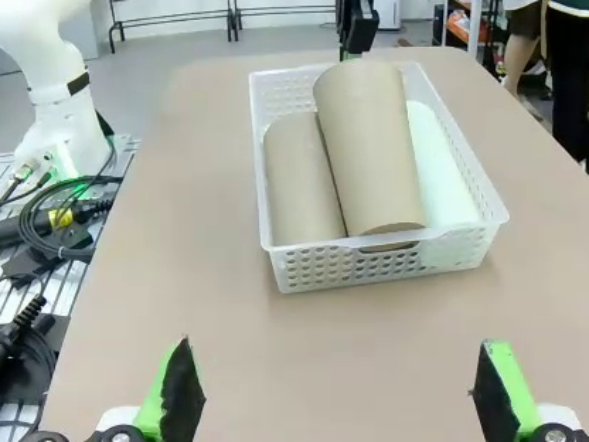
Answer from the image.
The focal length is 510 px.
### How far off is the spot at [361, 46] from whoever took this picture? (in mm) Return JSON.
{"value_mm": 528}

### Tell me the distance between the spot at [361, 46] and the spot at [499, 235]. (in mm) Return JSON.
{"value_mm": 249}

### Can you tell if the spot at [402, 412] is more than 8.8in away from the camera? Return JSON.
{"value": true}

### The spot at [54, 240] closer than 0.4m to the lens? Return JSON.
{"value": false}

